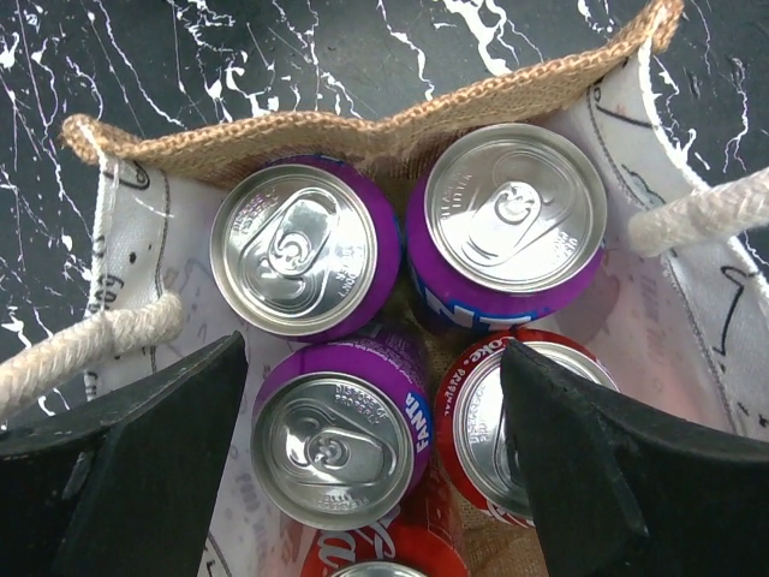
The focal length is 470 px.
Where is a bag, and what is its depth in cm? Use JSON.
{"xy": [674, 321], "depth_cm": 13.0}
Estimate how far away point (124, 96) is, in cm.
26.3
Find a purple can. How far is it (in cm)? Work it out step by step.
Pixel: (305, 237)
Edges: (214, 221), (397, 273)
Span in pixels = √((397 − 214)² + (273 − 221)²) = 190 px
Real span ≈ 6.0 cm
Depth = focal length × real span / span in pixels = 470 × 6.0 / 190 = 14.8 cm
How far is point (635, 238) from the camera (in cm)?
11.9
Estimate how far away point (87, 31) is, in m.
0.26
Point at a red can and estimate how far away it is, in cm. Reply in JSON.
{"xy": [469, 415], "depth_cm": 15.2}
